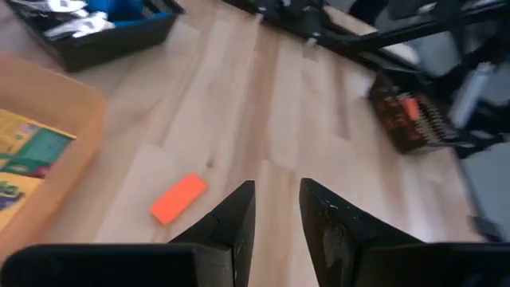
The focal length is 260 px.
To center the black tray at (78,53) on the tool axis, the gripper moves 19.5 centimeters left and 5.6 centimeters up.
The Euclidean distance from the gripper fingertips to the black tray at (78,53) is 27.3 centimeters.
